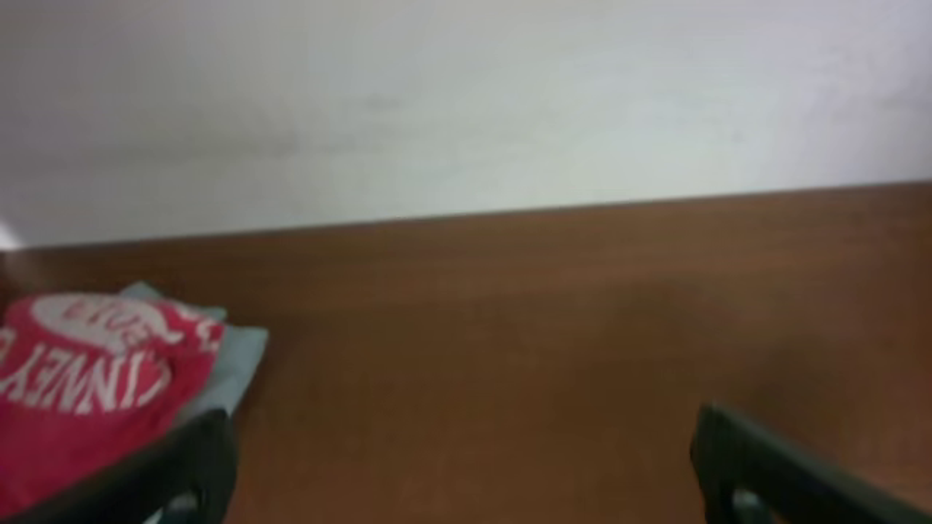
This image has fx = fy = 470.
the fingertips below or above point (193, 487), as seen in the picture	Above.
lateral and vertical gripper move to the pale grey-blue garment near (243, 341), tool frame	Left: 0.22m, down: 0.20m.
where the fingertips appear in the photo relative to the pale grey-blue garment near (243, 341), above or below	Below.
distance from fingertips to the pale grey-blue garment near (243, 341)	0.42m.
